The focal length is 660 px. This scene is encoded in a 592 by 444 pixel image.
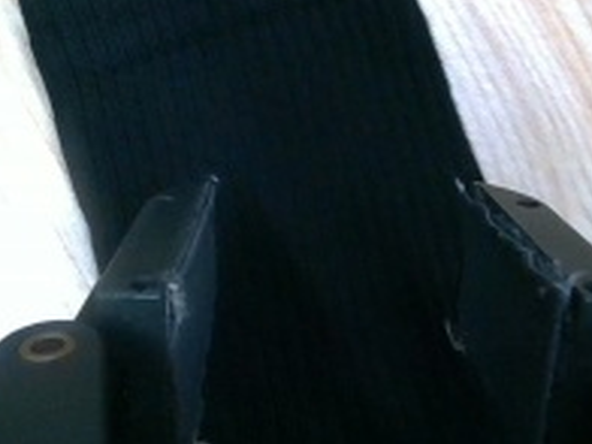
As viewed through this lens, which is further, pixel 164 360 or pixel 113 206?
pixel 113 206

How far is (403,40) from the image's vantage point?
120 mm

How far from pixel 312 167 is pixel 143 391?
1.79 inches

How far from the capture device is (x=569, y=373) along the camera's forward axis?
0.074 meters

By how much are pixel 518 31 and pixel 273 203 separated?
0.221 feet

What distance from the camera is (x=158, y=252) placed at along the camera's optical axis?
7.9 cm

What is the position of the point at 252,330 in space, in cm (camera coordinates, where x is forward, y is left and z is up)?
(9.8, 0.7, -1.6)

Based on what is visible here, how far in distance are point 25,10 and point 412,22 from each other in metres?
0.074

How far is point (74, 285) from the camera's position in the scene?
0.116 meters

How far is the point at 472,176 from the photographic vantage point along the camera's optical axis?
0.365ft

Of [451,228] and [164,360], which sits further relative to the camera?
[451,228]

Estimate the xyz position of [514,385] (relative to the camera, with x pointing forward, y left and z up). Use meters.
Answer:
(0.083, -0.027, -0.020)

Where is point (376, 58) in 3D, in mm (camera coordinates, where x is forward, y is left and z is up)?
(108, -13, 27)

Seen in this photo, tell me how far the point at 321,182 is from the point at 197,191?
20 millimetres

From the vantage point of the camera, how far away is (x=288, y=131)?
103 mm

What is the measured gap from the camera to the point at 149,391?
7.2cm

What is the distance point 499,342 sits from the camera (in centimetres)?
8.6

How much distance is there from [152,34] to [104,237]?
3.5cm

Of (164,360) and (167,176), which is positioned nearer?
(164,360)

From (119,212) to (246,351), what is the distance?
32 mm

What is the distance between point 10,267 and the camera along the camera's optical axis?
115mm
